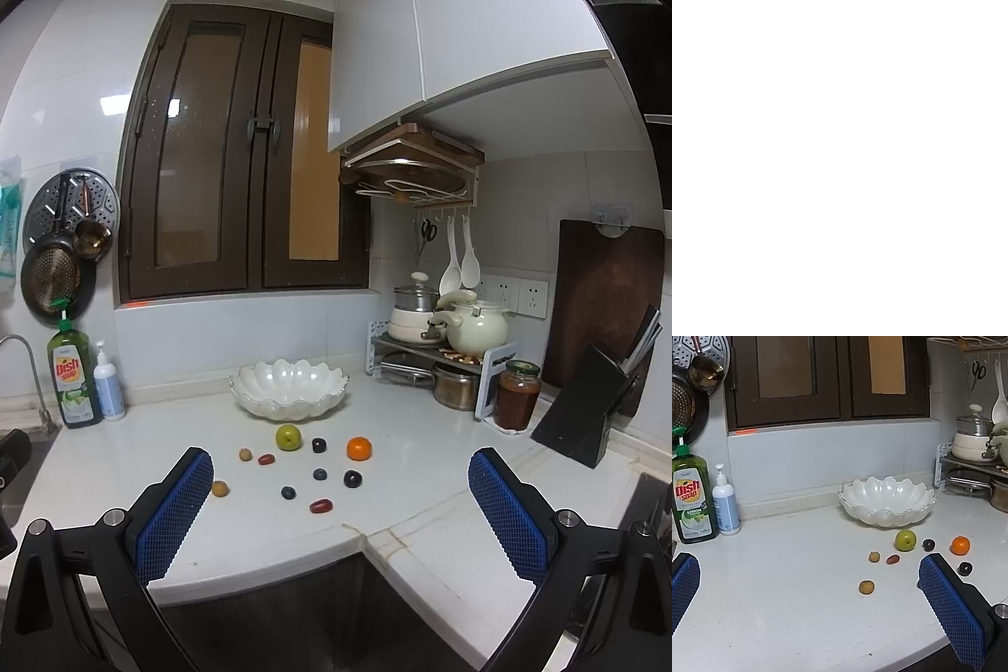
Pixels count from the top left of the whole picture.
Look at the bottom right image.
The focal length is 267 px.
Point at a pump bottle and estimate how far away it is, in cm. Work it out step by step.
Position in the image: (726, 500)
Edge pixels: (718, 463), (731, 535)
Span in pixels = √((731 - 718)² + (535 - 463)²) = 73 px
True span ≈ 19.2 cm
Distance from the camera = focal length × true span / span in pixels = 267 × 19.2 / 73 = 70.2 cm
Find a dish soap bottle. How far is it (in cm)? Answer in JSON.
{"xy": [690, 496], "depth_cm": 60.6}
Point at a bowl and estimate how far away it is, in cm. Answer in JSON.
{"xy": [887, 500], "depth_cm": 82.3}
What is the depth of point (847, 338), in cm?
80.6
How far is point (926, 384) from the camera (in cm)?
94.6
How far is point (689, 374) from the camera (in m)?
0.56
